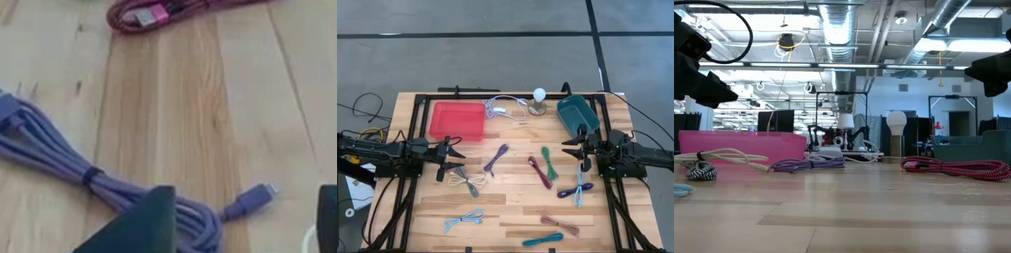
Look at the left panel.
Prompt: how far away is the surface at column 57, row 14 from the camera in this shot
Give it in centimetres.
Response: 42.8 cm, roughly.

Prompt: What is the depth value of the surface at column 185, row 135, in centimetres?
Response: Estimated at 31.5 cm.

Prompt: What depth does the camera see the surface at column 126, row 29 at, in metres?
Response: The depth is 0.401 m.

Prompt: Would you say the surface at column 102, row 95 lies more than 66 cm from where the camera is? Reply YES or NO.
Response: NO.

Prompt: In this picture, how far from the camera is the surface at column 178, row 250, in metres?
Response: Roughly 0.244 m from the viewpoint.

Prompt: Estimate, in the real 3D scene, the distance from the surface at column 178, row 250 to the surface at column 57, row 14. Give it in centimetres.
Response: Approximately 25.1 cm.

